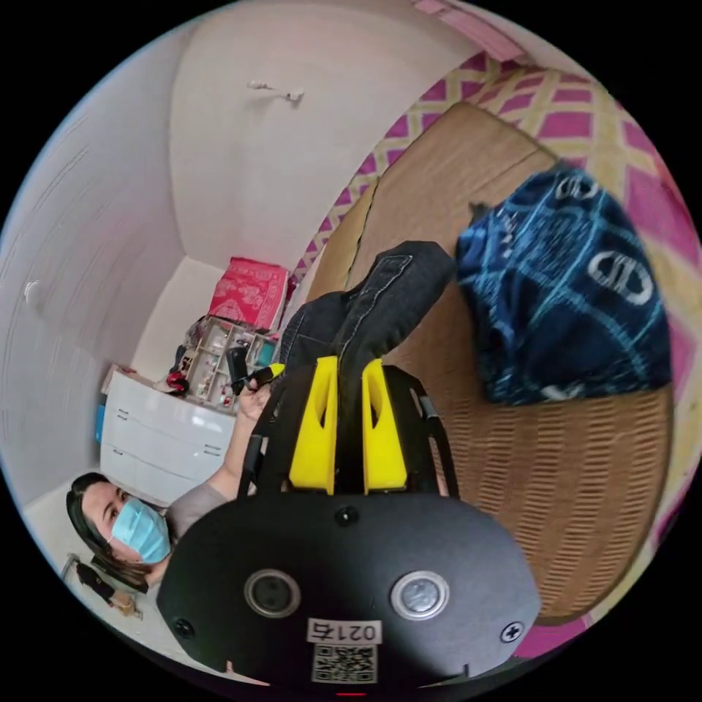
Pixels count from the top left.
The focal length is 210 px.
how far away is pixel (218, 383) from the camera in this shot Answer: 111.6 in
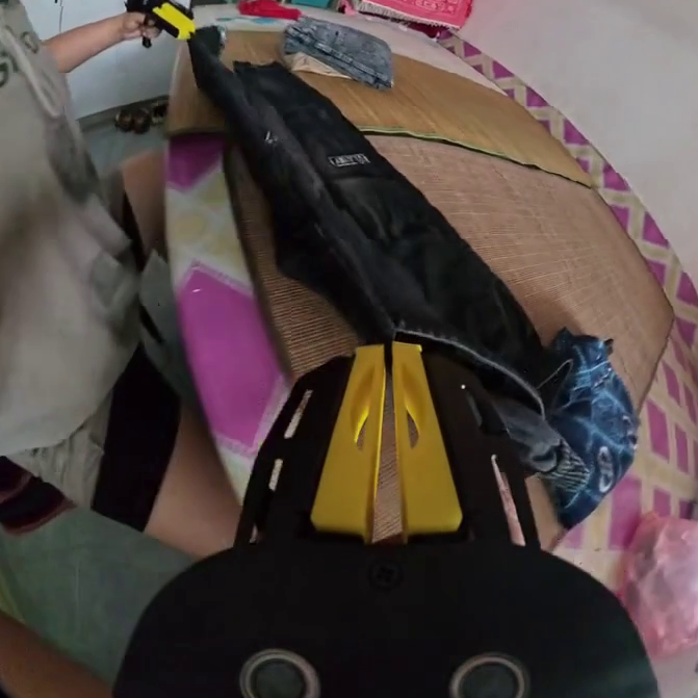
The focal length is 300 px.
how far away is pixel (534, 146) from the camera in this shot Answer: 44.0 in
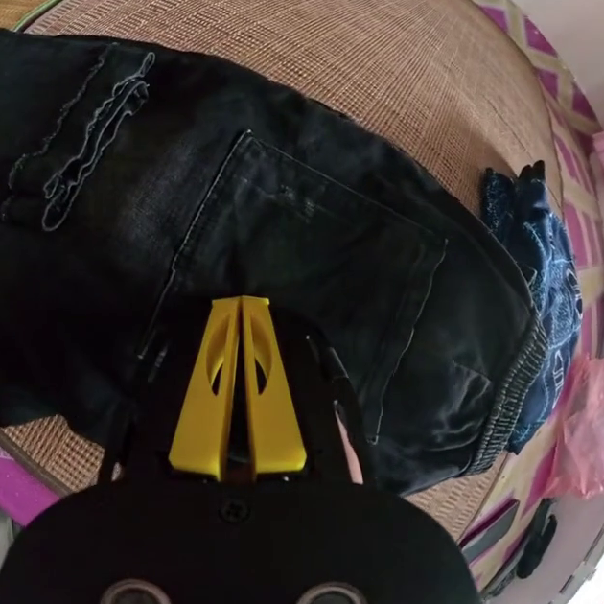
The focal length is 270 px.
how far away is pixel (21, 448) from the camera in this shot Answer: 5.1 in
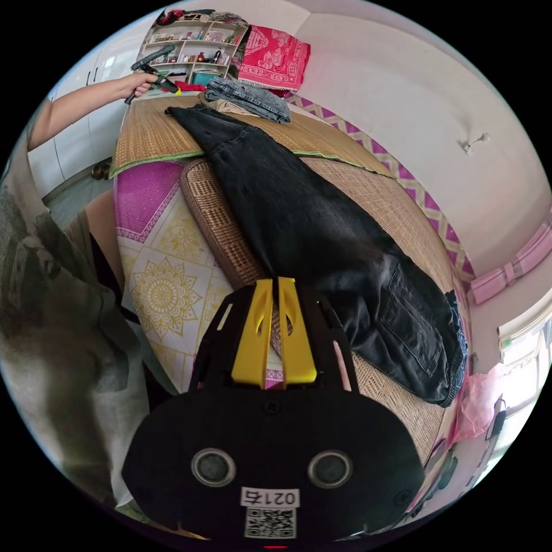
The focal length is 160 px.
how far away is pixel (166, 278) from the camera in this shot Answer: 6.8 in
